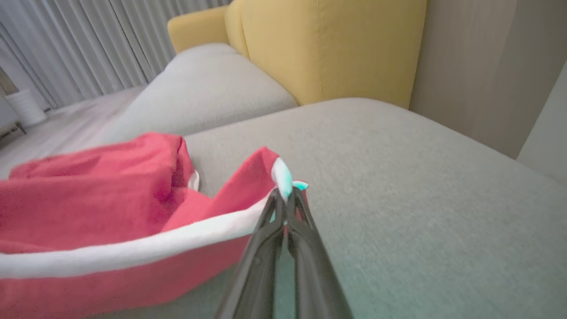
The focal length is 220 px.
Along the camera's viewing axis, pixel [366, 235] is 17.4 cm out.
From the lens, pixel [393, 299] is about 13.8 cm away.
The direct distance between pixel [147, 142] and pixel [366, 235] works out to 24.9 cm.
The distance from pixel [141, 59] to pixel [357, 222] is 372.4 cm.
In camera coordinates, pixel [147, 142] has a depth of 24.7 cm.
